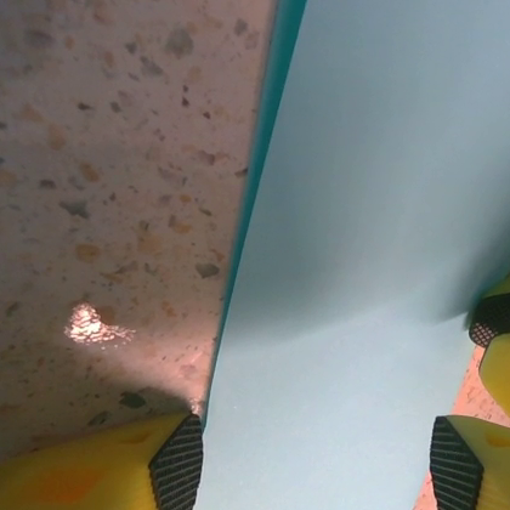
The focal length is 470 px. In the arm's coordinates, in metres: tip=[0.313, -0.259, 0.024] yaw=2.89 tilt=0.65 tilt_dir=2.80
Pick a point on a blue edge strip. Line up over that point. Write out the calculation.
Blue edge strip: pixel (288, 30)
Where the gripper would land: (274, 391)
Error right in the picture ~ 0.006 m
Error up in the picture ~ 0.071 m
Picture right, in the arm's axes = (cos(yaw), sin(yaw)) = (cos(2.89), sin(2.89)) = (-0.969, 0.249)
Picture up, in the arm's axes = (-sin(yaw), cos(yaw)) = (-0.249, -0.969)
Move = error right * picture right + error up * picture up = 0.006 * (-0.969, 0.249) + 0.071 * (-0.249, -0.969) = (-0.023, -0.067) m
Target = tip + move = (0.313, -0.259) + (-0.023, -0.067) = (0.290, -0.326) m
Length of the move = sqrt((-0.023)**2 + (-0.067)**2) = 0.071 m
Lined up before the move (within 0.02 m)? 0.071 >= 0.02, so no
